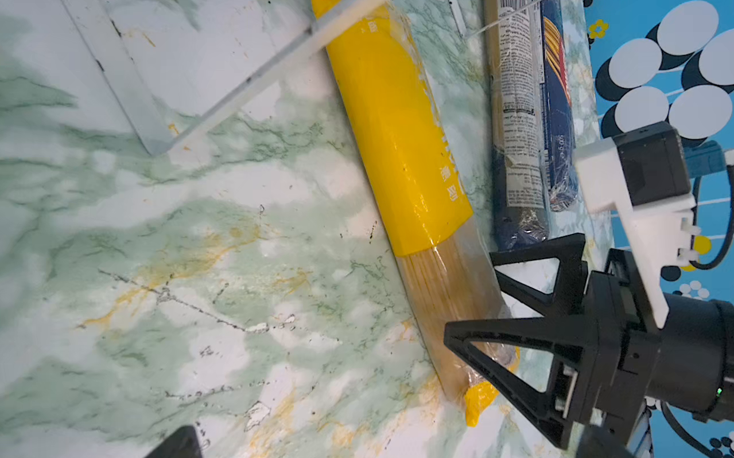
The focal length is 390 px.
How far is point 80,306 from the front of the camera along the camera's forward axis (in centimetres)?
14.2

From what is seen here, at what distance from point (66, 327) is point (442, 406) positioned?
0.730ft

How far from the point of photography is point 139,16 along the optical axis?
0.164m

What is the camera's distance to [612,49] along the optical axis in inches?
25.98

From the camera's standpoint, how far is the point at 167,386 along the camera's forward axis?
15.7 cm

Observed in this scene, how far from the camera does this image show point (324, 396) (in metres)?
0.206

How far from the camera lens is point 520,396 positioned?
0.208 metres

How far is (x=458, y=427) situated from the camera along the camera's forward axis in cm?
28.0

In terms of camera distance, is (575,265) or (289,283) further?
(575,265)

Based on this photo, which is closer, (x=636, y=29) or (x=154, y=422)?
(x=154, y=422)

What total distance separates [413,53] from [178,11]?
13.4cm

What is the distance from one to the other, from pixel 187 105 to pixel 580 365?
0.691 ft

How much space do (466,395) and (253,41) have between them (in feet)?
0.786

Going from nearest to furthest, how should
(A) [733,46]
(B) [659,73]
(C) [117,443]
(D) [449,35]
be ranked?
(C) [117,443] < (D) [449,35] < (A) [733,46] < (B) [659,73]

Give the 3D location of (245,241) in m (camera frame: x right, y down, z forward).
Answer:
(-0.056, 0.005, 0.185)

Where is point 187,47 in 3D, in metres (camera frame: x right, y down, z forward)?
(-0.079, -0.076, 0.175)

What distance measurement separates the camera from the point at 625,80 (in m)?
0.646

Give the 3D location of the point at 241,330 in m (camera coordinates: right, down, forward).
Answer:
(-0.056, 0.043, 0.179)

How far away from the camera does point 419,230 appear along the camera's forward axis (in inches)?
9.35

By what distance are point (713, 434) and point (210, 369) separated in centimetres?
76.3

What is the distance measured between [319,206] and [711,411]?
230mm

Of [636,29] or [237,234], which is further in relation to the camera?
[636,29]

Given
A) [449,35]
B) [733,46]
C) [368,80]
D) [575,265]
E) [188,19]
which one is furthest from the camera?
[733,46]
